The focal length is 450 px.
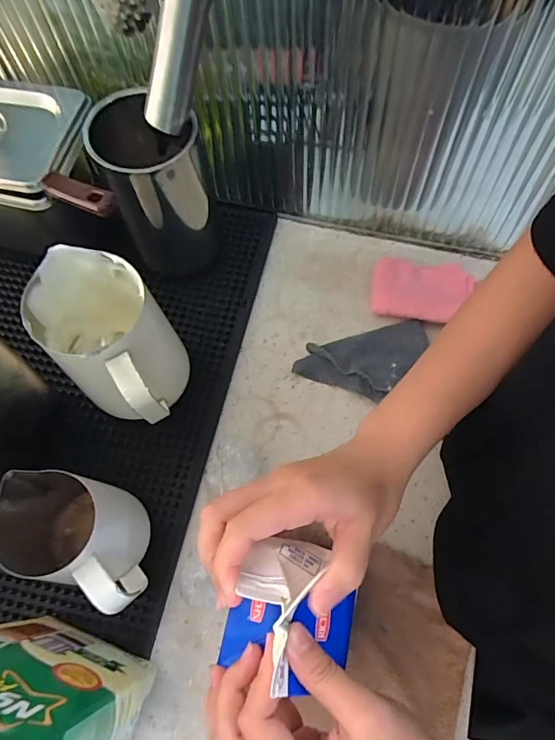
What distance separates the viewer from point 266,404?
404 millimetres

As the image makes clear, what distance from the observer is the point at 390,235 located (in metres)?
0.474

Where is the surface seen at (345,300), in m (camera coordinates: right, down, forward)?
(0.069, -0.063, 0.444)

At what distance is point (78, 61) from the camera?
1.363 feet

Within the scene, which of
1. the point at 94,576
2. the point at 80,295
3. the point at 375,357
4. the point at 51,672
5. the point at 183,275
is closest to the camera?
the point at 51,672

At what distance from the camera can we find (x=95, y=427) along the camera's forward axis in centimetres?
39.6

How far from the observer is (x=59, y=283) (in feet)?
1.138

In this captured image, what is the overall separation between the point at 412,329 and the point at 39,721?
0.386 meters

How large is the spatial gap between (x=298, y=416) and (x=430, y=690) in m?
0.236

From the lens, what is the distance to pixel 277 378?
0.415 metres

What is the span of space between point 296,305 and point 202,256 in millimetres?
100

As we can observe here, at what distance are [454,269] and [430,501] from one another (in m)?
0.230

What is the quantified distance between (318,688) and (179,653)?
0.171 meters

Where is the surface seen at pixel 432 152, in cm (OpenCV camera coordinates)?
(13.7, -18.3, 41.3)

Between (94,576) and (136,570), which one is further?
(136,570)

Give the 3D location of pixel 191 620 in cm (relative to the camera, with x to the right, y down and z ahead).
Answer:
(-6.6, 19.5, 32.6)

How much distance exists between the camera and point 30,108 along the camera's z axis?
41.4cm

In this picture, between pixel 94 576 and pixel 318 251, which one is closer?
pixel 94 576

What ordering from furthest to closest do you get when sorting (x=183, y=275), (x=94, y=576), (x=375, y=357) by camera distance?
(x=183, y=275), (x=375, y=357), (x=94, y=576)

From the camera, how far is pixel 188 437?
38.6cm

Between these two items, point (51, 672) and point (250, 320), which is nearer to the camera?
point (51, 672)

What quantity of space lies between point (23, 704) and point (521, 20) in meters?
0.486

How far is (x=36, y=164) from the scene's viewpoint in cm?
45.1
